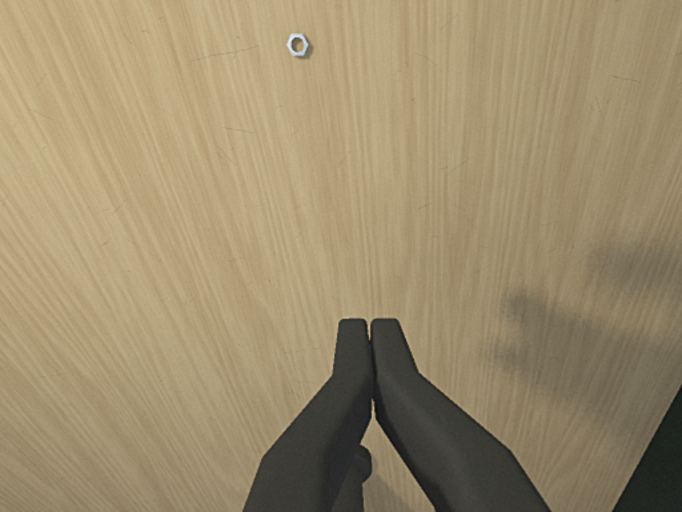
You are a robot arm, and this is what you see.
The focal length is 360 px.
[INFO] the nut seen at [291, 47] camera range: 9.7 inches
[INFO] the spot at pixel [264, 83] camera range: 10.4 inches
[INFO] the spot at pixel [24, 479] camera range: 20.9 inches
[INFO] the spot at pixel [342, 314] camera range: 14.8 inches
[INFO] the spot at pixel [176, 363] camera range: 16.2 inches
